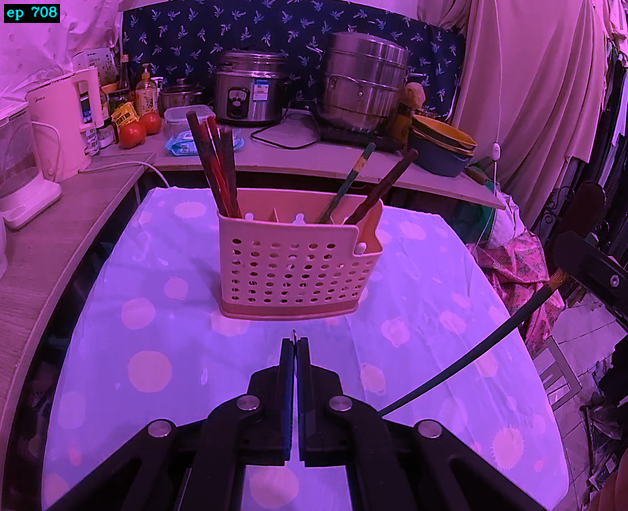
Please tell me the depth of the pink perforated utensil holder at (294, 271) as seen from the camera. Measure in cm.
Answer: That's 30cm.
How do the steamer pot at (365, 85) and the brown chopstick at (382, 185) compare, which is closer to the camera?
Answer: That's the brown chopstick.
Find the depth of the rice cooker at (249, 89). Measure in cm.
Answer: Depth: 77cm.
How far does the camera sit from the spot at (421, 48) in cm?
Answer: Close to 91cm.
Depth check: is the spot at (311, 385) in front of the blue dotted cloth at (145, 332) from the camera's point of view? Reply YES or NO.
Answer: YES.
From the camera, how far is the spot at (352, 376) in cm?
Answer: Roughly 31cm.
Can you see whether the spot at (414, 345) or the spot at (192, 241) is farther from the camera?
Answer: Probably the spot at (192, 241).
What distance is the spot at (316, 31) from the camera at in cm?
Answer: 87cm, roughly.
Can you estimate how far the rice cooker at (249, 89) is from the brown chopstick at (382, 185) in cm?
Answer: I get 72cm.
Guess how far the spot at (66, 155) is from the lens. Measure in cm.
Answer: Roughly 43cm.
